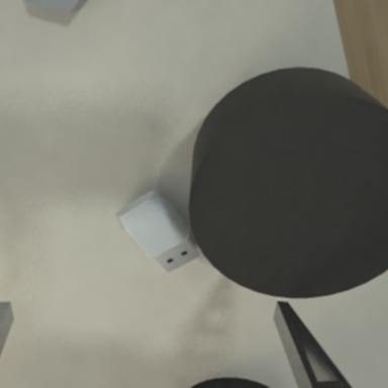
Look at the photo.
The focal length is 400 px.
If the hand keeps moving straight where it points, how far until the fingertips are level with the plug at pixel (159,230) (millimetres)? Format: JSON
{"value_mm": 30}

